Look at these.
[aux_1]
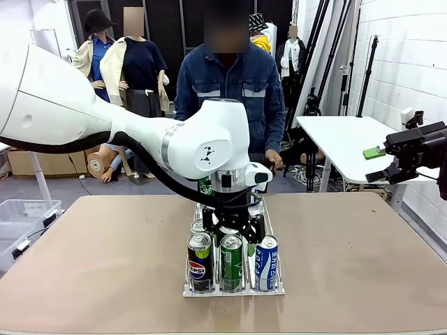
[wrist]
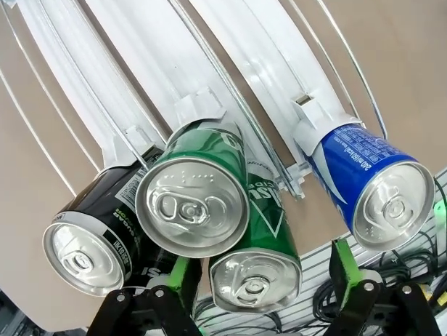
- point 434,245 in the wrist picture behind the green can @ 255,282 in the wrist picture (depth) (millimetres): 318
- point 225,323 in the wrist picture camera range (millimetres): 552
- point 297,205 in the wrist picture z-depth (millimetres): 270
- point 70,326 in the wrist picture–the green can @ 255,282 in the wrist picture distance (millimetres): 501
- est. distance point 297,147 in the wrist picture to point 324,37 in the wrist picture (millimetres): 107
